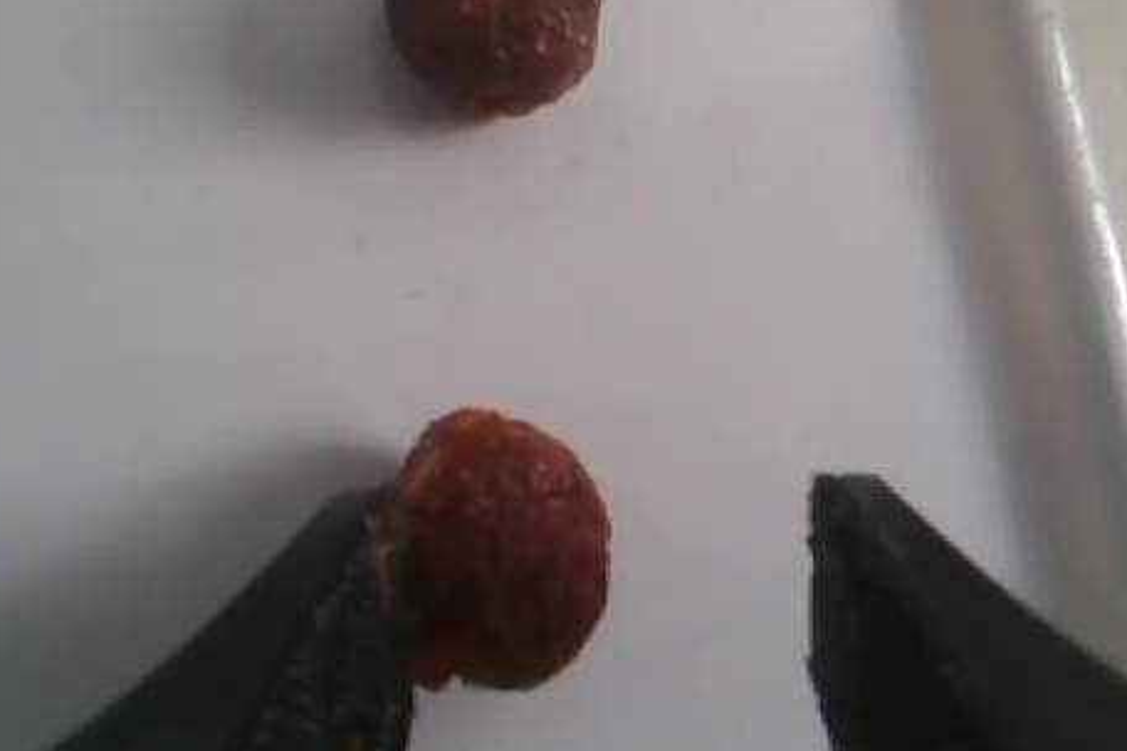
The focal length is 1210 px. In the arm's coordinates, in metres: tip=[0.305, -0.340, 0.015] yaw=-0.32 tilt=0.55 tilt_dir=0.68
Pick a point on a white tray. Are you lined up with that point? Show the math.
White tray: at (156, 268)
Going straight down, the gripper lands at: (590, 563)
Gap right in the image ≈ -0.044 m
Gap up in the image ≈ 0.032 m
Image right, in the arm's axes = (cos(yaw), sin(yaw)) = (cos(-0.32), sin(-0.32)) = (0.949, -0.315)
Image up, in the arm's axes = (-sin(yaw), cos(yaw)) = (0.315, 0.949)
Move = gap right · image right + gap up · image up = -0.044 · (0.949, -0.315) + 0.032 · (0.315, 0.949) = (-0.032, 0.044) m
Goal = tip + move = (0.305, -0.340) + (-0.032, 0.044) = (0.273, -0.296) m
Distance to move = √((-0.032)² + 0.044²) = 0.054 m
Lined up (within 0.02 m)? 0.054 ≥ 0.02, so no
